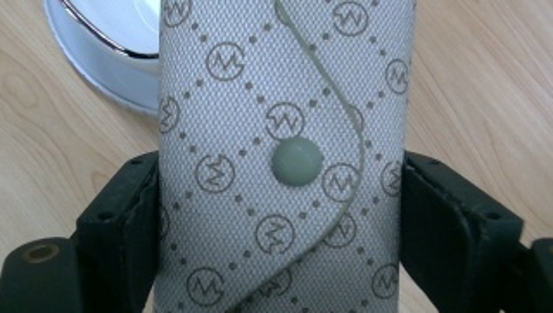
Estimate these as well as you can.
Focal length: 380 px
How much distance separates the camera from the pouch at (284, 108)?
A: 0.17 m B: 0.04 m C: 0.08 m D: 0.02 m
C
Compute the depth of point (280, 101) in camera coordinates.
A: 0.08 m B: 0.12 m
A
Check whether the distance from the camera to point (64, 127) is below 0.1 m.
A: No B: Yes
A
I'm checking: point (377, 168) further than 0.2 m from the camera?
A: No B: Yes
A
